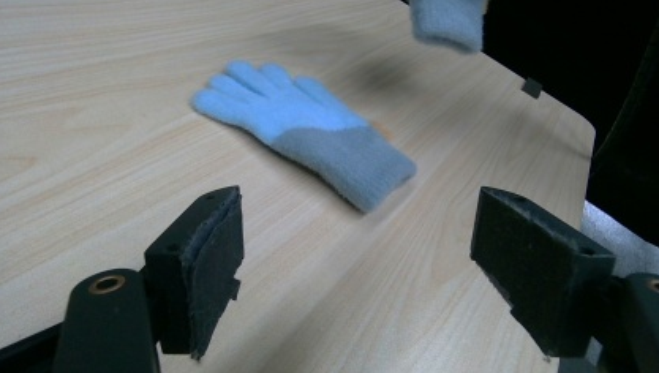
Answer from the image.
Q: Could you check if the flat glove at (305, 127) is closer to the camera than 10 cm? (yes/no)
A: No
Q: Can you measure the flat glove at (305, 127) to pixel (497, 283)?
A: Approx. 13.9 cm
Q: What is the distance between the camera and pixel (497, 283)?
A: Approx. 9.0 cm
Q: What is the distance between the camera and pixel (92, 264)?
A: Approx. 12.7 cm
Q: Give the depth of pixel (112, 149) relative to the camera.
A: Approx. 16.3 cm
